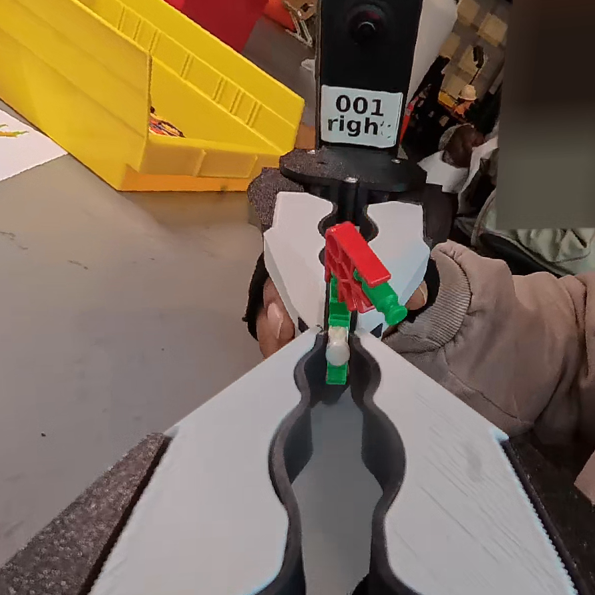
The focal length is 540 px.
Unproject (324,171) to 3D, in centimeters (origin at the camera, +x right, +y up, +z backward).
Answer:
(1.5, 5.5, -26.5)

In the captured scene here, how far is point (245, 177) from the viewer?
559 mm

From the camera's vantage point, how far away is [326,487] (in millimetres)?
265

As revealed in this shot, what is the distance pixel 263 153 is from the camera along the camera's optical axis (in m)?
0.54

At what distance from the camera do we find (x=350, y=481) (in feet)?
0.91

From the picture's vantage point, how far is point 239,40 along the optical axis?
913mm

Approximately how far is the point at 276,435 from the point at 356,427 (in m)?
0.24

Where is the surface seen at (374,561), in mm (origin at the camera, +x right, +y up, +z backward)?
(11, -37, -68)

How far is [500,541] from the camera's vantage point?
69mm

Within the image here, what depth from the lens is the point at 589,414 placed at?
1.301 feet

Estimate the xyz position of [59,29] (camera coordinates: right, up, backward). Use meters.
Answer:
(-0.160, 0.177, -0.430)

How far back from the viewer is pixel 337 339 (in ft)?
0.46

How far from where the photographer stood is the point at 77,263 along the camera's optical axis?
33.9 cm
